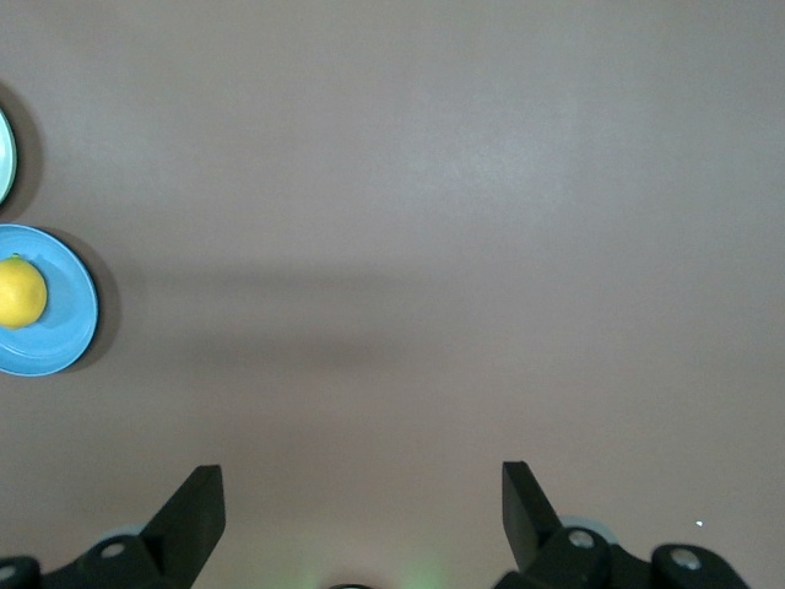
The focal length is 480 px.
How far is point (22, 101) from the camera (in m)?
0.576
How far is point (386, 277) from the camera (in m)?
0.600
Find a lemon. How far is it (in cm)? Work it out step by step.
Pixel: (22, 287)
Edges: (23, 259), (23, 327)
Apparent size = 327 - 259 = 68 px
Actual size ≈ 8.4 cm
Distance from the camera = focal length × actual size / apparent size = 480 × 8.4 / 68 = 59.3 cm
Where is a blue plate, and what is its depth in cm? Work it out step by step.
Pixel: (42, 349)
Edges: (49, 234), (49, 373)
Apparent size = 373 - 234 = 139 px
Actual size ≈ 18.3 cm
Distance from the camera = focal length × actual size / apparent size = 480 × 18.3 / 139 = 63.2 cm
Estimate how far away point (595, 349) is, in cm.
60.6
